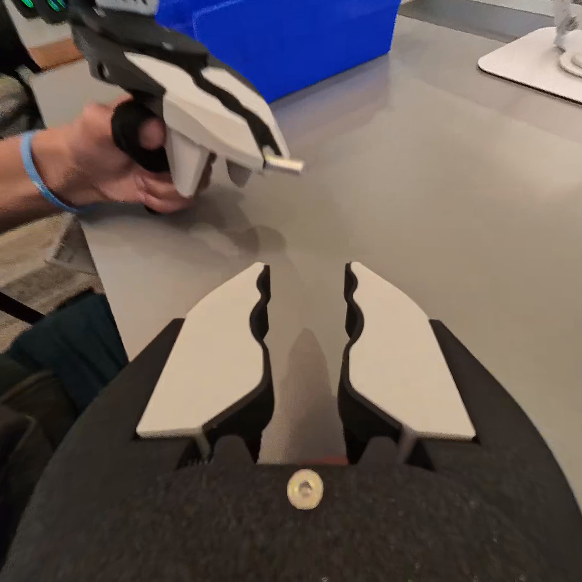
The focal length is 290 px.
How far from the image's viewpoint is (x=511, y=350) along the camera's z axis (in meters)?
0.17

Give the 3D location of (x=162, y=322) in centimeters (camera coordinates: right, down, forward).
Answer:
(-9.3, 2.2, 21.8)

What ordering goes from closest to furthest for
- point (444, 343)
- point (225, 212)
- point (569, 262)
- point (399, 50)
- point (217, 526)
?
point (217, 526) → point (444, 343) → point (569, 262) → point (225, 212) → point (399, 50)

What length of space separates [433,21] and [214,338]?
63.3 centimetres

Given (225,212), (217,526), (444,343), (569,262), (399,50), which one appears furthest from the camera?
(399,50)

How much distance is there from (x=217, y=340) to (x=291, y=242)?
0.17 m

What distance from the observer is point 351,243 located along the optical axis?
231 mm

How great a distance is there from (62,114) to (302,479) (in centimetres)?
57.7

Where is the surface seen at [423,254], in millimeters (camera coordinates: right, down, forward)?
(100, -28, 215)

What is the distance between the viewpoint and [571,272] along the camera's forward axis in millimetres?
188

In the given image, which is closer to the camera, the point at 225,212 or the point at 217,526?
the point at 217,526

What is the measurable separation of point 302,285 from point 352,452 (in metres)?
0.11

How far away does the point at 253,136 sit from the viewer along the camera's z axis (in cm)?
15.2

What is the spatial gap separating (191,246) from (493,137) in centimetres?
30.9

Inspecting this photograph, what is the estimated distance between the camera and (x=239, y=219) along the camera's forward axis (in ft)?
0.87

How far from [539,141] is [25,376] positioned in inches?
22.92

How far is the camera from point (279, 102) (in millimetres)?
373

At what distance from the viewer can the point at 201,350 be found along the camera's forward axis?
0.272 ft

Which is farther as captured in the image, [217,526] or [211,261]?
[211,261]

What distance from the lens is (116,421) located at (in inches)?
2.61

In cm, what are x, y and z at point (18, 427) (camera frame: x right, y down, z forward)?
(-21.8, 10.9, 24.9)

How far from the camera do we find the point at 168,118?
0.15m

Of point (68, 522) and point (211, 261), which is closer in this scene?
point (68, 522)
